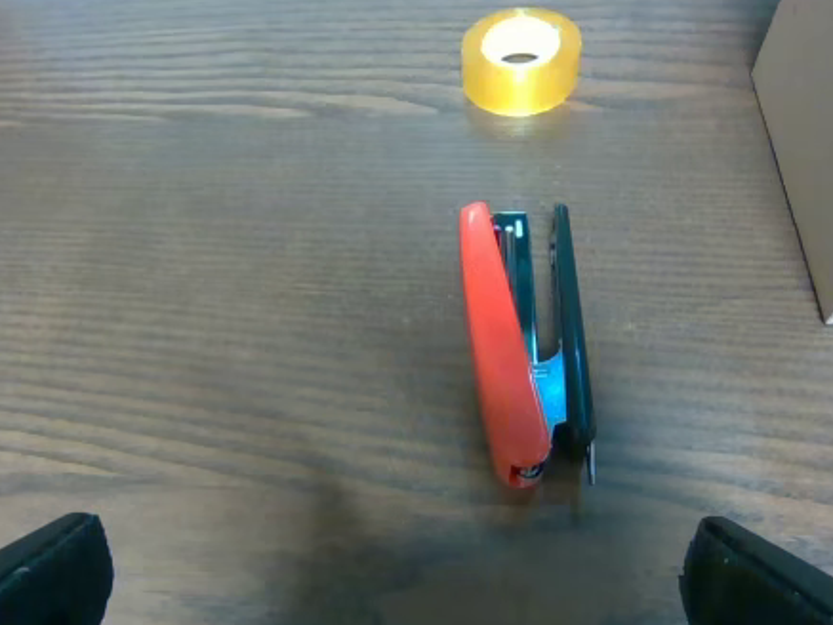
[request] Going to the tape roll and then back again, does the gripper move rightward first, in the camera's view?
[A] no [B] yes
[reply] B
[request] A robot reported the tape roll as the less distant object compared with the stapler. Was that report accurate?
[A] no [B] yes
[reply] A
